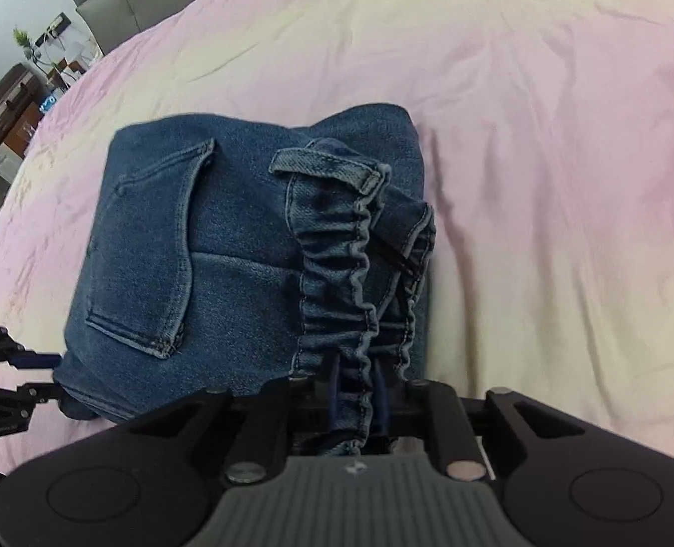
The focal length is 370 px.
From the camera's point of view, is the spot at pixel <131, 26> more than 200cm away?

Nope.

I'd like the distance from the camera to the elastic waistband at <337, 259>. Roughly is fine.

About 13cm.

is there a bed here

Yep.

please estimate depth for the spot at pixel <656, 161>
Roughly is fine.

About 17cm.

